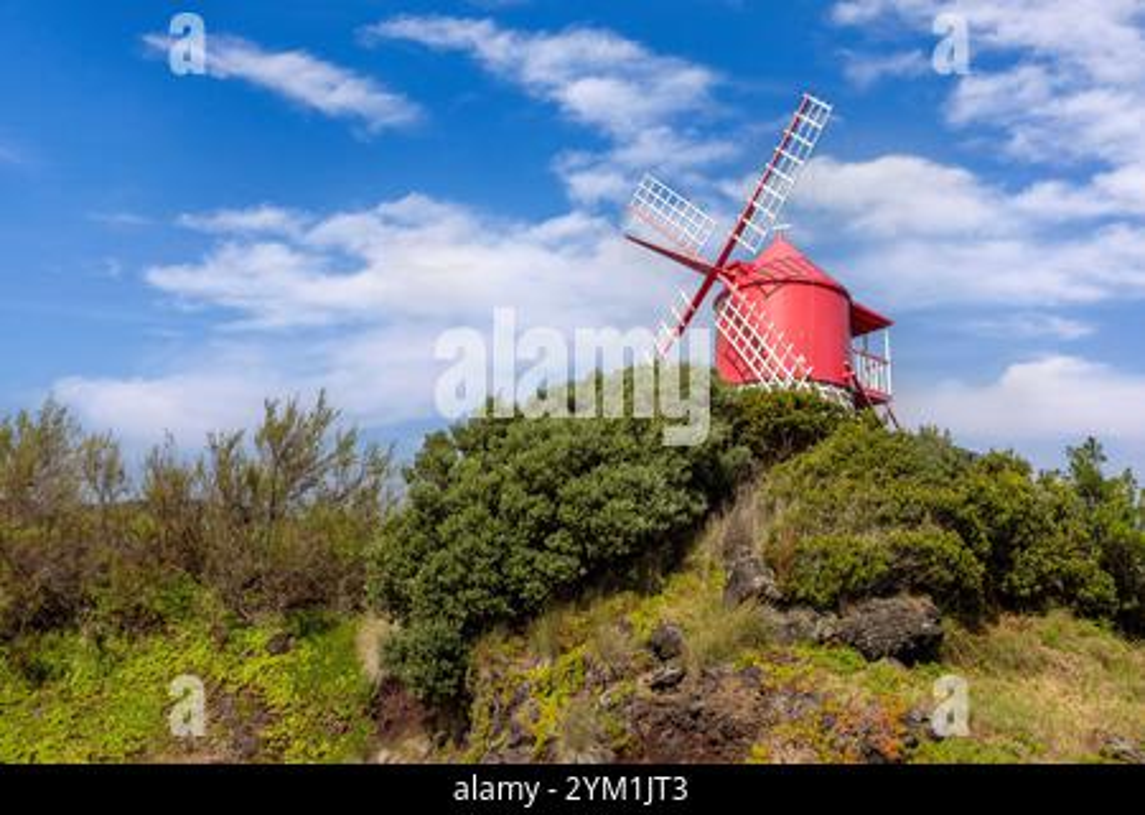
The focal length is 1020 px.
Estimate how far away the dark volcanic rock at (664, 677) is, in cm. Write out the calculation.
Endpoints: (646, 682), (686, 672)
Real size ~ 39.8 cm
Size in the image = sqrt((686 - 646)**2 + (682 - 672)**2) = 41 px
Distance from the camera = focal length * real size / size in the image = 1020 * 39.8 / 41 = 990.1 cm
